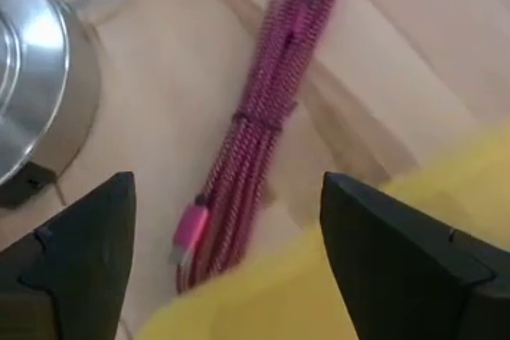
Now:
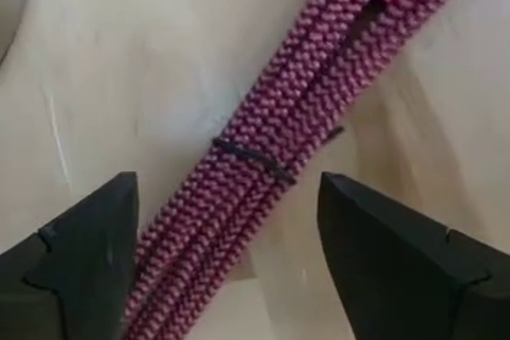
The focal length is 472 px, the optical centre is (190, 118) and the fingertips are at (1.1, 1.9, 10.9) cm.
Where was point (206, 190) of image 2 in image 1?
[237, 142]
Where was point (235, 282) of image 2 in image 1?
[265, 204]
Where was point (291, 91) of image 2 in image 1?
[264, 81]
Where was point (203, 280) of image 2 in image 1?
[246, 207]
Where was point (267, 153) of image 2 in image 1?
[262, 116]
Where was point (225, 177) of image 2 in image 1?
[244, 133]
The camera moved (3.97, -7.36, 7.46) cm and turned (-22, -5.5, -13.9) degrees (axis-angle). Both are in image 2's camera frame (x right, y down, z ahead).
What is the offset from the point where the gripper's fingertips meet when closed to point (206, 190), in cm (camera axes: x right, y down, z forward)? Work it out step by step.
Match in image 1: (237, 142)
Lens distortion: small
Without the rotation = (237, 142) rotated by (22, 5.5, 13.9) degrees = (303, -27)
Shift in y = -27 - 190 = -217 px
Pixels from centre = -27 - 118 = -145 px
Depth = (focal length * move down - pixels from centre * move ahead) / shift = (472 * (-7.36) - (-145) * 7.46) / (-217) = (-3473.92 - (-1081.7)) / (-217) = -2392.22 / (-217) = 11.0 cm
Right of the camera = (x - centre x) * depth / focal length = (206 - 190) * 11.0 / 472 = 0.4 cm
Down from the camera = (y - centre y) * depth / focal length = (190 - 118) * 11.0 / 472 = 1.7 cm
Offset = (right, down, depth) - fingertips = (0.4, 1.7, 11.0) - (1.1, 1.9, 10.9) = (-0.7, -0.2, 0.1) cm
Between the fingers? yes
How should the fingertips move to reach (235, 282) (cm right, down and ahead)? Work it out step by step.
Match in image 1: (265, 204)
Lens distortion: small
Without the rotation = (265, 204) rotated by (22, 5.5, 13.9) degrees = (311, 44)
Shift in y = 44 - 282 = -238 px
Pixels from centre = 44 - 118 = -74 px
Depth = (focal length * move down - pixels from centre * move ahead) / shift = (472 * (-7.36) - (-74) * 7.46) / (-238) = (-3473.92 - (-552.04)) / (-238) = -2921.88 / (-238) = 12.3 cm
Right of the camera = (x - centre x) * depth / focal length = (235 - 190) * 12.3 / 472 = 1.2 cm
Down from the camera = (y - centre y) * depth / focal length = (282 - 118) * 12.3 / 472 = 4.3 cm
Offset = (right, down, depth) - fingertips = (1.2, 4.3, 12.3) - (1.1, 1.9, 10.9) = (0.1, 2.4, 1.4) cm
Between the fingers? no
